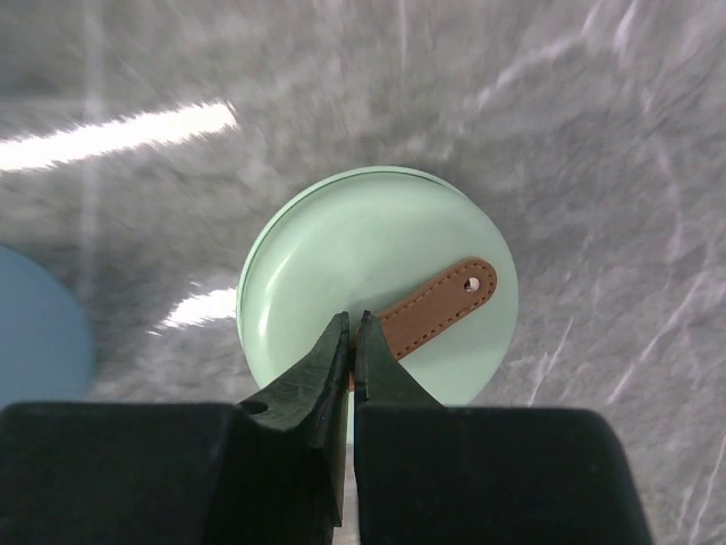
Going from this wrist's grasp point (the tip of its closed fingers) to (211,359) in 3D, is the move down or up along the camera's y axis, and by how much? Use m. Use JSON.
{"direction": "down", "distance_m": 0.025}

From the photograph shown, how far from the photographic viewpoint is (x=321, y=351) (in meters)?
0.11

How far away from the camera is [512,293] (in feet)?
0.55

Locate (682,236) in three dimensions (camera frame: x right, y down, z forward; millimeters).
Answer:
(153, -16, 218)

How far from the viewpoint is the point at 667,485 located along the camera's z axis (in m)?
0.26

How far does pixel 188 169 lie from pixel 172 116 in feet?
0.07

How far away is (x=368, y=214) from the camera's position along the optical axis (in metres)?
0.15

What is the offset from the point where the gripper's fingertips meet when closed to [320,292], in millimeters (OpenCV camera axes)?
(-12, -11, 4)

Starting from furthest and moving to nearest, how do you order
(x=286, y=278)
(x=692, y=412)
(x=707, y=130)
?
1. (x=692, y=412)
2. (x=707, y=130)
3. (x=286, y=278)

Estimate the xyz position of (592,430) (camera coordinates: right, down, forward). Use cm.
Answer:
(1.6, 1.2, 3.3)

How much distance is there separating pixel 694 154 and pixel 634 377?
117 mm

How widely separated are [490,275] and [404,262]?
0.101ft

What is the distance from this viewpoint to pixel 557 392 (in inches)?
9.36

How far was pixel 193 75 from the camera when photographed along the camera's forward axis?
18.2cm

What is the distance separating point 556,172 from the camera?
0.670 feet

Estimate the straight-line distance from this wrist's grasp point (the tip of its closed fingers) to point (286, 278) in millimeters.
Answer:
28

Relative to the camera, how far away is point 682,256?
0.724ft

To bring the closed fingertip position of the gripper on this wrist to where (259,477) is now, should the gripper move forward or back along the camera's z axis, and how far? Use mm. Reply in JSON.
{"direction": "back", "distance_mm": 107}

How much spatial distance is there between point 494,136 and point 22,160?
20.3cm

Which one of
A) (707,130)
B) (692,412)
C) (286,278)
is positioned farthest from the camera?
(692,412)

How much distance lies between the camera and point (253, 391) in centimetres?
22.5

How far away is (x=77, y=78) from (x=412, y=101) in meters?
0.14

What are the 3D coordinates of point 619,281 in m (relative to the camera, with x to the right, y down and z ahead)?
(0.124, 0.005, 0.222)

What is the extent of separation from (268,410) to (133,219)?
0.16 m

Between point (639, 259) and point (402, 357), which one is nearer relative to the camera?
point (402, 357)

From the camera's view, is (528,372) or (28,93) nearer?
(28,93)

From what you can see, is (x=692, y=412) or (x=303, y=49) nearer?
(x=303, y=49)
